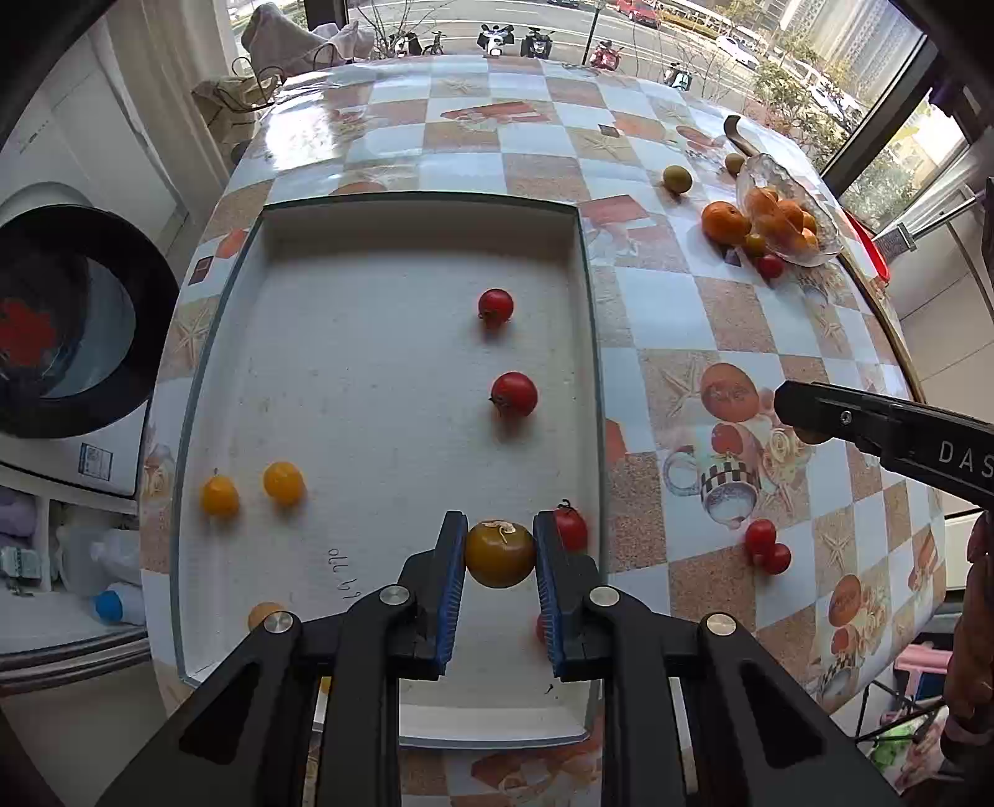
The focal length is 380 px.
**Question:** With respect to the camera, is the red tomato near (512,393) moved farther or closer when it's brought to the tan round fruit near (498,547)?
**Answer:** closer

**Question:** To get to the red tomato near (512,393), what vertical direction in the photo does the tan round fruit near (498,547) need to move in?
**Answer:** up

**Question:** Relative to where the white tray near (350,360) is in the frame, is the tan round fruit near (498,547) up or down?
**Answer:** down

